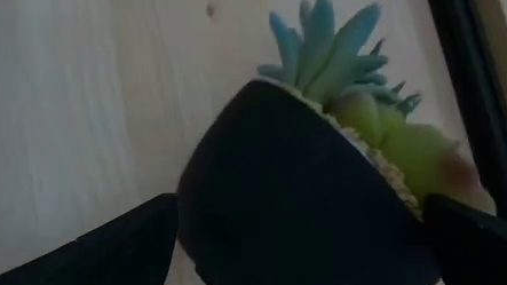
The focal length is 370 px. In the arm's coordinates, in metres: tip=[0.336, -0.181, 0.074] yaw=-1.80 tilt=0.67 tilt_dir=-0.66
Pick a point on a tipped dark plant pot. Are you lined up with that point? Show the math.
Tipped dark plant pot: at (293, 235)
Spot straight below the gripper: (297, 206)
Gap right in the picture ≈ -0.004 m
Gap up in the picture ≈ -0.007 m
Picture right, in the arm's axes = (cos(yaw), sin(yaw)) = (cos(-1.80), sin(-1.80)) = (-0.227, -0.974)
Picture up, in the arm's axes = (-sin(yaw), cos(yaw)) = (0.974, -0.227)
Move = gap right × picture right + gap up × picture up = -0.004 × (-0.227, -0.974) + (-0.007) × (0.974, -0.227) = (-0.006, 0.005) m
Goal = tip + move = (0.336, -0.181) + (-0.006, 0.005) = (0.330, -0.176) m
Distance to move = √((-0.006)² + 0.005²) = 0.008 m
Lined up (within 0.02 m)? 0.008 < 0.02, so yes
